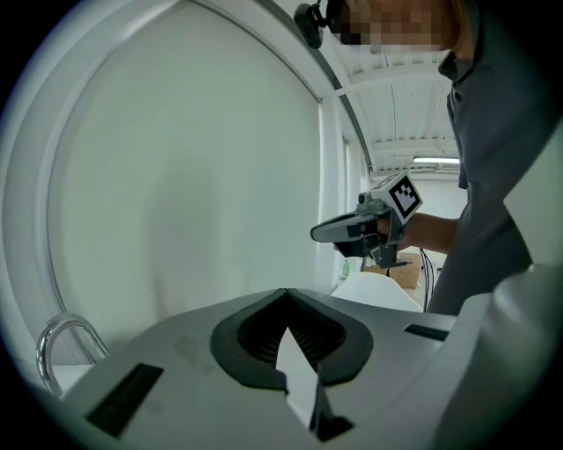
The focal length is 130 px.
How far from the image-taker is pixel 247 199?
0.630m

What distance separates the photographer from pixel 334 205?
3.798 feet

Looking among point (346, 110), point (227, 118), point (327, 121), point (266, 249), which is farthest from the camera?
point (346, 110)

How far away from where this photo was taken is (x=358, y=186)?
6.298ft

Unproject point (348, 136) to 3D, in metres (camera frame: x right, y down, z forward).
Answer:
(1.083, -1.450, 1.836)

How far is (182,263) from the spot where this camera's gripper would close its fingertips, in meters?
0.496

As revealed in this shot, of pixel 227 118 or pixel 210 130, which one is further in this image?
pixel 227 118

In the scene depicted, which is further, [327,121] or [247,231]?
[327,121]

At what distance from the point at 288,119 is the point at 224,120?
538 millimetres

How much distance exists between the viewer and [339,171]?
1.144 meters

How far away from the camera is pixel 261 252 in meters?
0.715

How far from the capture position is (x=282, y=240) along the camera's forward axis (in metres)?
0.849

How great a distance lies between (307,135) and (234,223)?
992mm

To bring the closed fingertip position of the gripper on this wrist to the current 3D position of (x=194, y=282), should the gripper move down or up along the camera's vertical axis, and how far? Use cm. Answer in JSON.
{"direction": "down", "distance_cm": 18.1}

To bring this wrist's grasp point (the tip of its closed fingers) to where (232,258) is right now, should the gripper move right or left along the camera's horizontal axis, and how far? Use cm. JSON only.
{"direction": "left", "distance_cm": 24.2}

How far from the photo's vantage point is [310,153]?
107.9 cm

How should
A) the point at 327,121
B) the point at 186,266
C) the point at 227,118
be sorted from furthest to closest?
1. the point at 327,121
2. the point at 227,118
3. the point at 186,266

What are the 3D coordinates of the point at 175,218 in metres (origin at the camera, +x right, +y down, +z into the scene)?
(-0.378, -0.020, 0.391)

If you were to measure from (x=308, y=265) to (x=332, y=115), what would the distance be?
1546 mm

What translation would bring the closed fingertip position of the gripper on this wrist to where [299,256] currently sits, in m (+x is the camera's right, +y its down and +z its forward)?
(0.118, 0.198, 0.900)

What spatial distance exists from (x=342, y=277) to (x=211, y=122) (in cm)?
199.4

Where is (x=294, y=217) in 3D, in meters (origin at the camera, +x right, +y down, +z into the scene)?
(0.077, -0.046, 0.929)

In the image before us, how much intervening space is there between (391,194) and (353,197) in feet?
6.820

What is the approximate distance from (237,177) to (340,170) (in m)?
1.029

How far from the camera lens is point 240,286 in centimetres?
61.8

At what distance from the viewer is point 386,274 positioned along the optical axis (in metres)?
2.162

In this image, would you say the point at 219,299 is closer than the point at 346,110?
Yes
